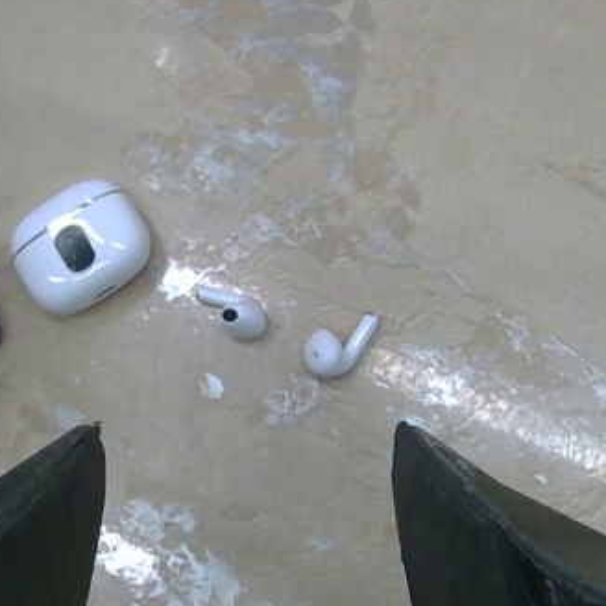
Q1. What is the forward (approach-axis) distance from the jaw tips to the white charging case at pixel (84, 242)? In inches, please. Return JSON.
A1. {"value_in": 5.0}

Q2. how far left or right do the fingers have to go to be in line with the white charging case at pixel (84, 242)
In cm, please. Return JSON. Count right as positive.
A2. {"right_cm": -6.3}

